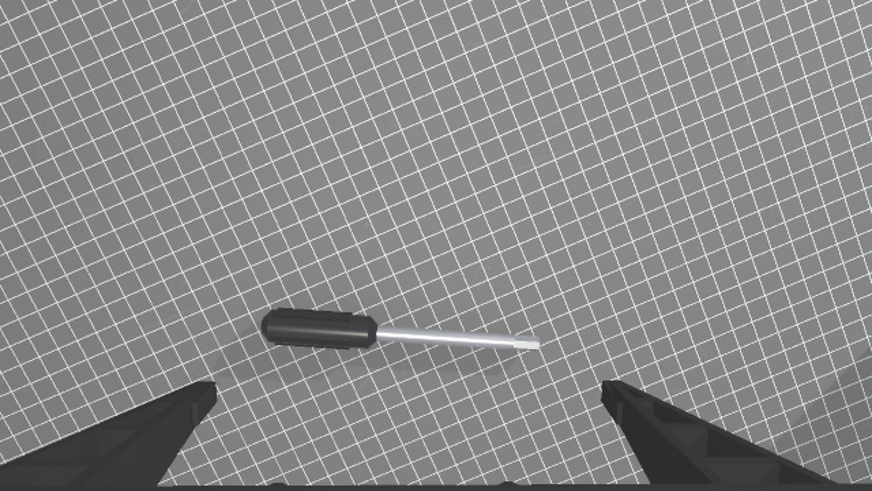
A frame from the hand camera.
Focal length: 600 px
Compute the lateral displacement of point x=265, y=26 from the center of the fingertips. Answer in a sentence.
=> The horizontal offset in the image from the tool tip to point x=265, y=26 is 54 mm to the left.
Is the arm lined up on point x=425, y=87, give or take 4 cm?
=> no
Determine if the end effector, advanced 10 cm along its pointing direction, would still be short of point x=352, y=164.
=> no
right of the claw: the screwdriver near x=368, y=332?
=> no
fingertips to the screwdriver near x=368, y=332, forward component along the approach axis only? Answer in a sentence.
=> In the gripper's forward direction, the gap from the tips to the screwdriver near x=368, y=332 measures 54 mm.
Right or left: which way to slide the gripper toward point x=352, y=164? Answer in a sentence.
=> Horizontally, point x=352, y=164 is offset from the gripper to the left.
